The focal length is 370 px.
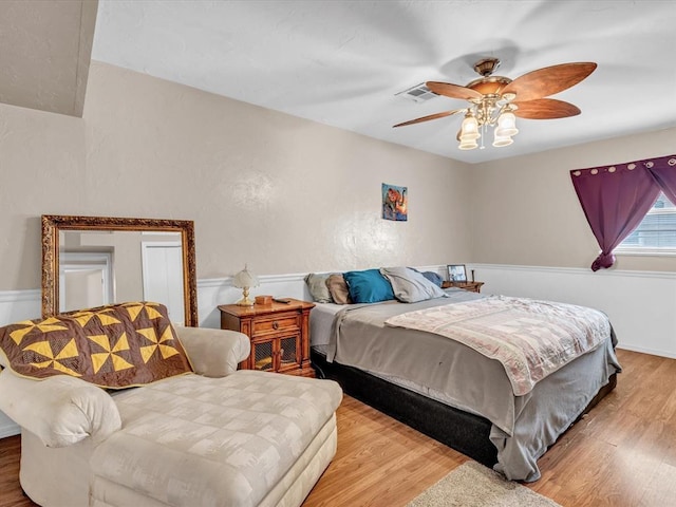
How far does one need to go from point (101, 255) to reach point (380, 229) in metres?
2.71

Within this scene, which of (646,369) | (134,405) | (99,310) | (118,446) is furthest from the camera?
(646,369)

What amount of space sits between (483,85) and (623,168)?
105 inches

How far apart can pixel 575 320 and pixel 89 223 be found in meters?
3.29

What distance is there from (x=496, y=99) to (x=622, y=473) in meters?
2.22

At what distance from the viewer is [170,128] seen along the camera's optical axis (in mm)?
2717

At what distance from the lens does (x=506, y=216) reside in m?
5.01

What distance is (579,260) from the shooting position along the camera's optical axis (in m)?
4.36

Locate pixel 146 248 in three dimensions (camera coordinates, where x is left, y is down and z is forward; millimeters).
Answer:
(1342, -33, 2574)

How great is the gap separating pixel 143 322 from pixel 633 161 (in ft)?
15.8

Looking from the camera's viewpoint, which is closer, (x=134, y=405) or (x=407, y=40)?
(x=134, y=405)

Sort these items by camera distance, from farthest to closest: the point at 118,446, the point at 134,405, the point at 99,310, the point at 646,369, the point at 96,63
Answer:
the point at 646,369
the point at 96,63
the point at 99,310
the point at 134,405
the point at 118,446

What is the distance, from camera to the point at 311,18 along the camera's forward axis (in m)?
1.93

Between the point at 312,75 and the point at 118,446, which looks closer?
the point at 118,446

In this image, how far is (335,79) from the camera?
265 centimetres

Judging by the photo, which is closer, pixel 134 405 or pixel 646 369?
pixel 134 405

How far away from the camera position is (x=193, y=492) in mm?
1165

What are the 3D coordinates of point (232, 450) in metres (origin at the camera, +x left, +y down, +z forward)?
(0.36, 0.68, 1.27)

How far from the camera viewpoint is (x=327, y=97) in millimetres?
2977

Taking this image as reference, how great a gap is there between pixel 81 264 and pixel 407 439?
2.31 meters

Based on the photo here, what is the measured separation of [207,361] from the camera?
82.8 inches

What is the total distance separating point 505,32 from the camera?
81.0 inches

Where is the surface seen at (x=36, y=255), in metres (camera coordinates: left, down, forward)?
(1.84, 0.01, 2.25)
